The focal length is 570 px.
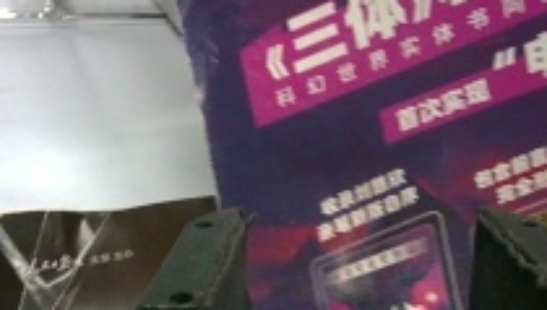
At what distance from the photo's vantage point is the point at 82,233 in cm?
18.9

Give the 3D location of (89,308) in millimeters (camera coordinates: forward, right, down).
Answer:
(172, -56, 47)

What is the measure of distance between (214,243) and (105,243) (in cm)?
11.4

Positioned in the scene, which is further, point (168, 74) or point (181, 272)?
point (168, 74)

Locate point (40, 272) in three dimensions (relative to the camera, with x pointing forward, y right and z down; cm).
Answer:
(17.6, -7.2, 3.6)

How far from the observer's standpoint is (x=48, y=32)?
0.259m

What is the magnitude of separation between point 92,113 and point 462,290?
16.1 cm

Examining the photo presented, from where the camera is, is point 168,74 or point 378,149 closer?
point 378,149

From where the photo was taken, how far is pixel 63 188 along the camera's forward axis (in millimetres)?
207

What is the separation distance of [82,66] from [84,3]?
0.041m

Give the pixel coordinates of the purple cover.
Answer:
(545, 66)

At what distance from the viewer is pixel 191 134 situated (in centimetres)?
24.0

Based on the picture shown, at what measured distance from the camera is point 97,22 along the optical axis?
0.899 ft

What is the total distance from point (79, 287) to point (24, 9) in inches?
5.65

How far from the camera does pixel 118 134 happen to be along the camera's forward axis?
0.230 metres

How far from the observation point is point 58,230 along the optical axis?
0.611 ft

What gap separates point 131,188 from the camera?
21.4 cm

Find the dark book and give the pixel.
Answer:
(61, 277)
